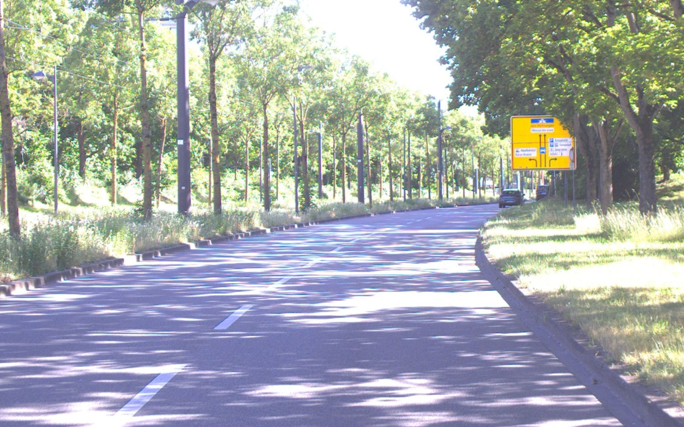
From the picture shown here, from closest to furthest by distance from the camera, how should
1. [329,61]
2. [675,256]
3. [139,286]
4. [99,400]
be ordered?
1. [99,400]
2. [139,286]
3. [675,256]
4. [329,61]

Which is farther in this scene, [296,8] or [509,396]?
[296,8]

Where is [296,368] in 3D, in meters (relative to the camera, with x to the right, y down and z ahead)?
(-0.36, 1.23, 12.36)

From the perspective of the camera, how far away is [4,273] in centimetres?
2071

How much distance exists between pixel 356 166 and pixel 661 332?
214 ft

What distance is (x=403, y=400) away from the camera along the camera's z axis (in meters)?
10.7

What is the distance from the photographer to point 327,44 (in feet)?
179

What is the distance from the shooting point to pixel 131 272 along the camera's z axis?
2529cm

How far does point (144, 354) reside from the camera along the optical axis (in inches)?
527

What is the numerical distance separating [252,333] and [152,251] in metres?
14.8

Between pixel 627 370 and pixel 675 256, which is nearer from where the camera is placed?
pixel 627 370

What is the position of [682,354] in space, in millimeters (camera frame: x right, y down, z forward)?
(2531, 1046, 11529)

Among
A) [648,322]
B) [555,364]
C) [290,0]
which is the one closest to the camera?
[555,364]

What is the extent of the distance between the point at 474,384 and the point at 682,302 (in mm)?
5351

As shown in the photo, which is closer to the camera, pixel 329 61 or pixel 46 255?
pixel 46 255

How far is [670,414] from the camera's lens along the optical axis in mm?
9326

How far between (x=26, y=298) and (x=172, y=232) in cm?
1282

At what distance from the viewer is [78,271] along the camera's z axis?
921 inches

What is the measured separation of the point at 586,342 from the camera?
13.4 m

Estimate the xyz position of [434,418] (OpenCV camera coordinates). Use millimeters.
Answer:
(585, 1292, 9834)

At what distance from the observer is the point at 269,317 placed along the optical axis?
16.9 meters

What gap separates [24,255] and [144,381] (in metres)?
11.3

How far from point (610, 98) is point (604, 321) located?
1090 inches
